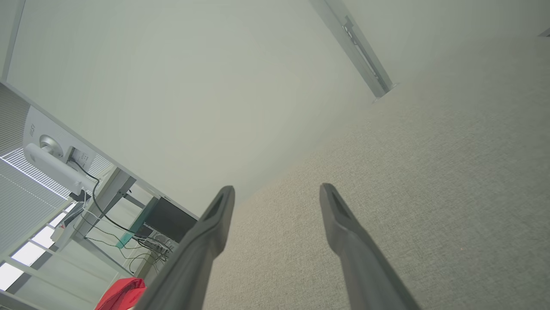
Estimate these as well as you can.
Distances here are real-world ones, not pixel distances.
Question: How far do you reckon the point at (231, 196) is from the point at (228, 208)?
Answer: Around 0.7 centimeters.

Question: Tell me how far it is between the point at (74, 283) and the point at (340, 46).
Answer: Around 301.9 centimeters.

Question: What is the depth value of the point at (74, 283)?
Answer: Around 204.2 centimeters.

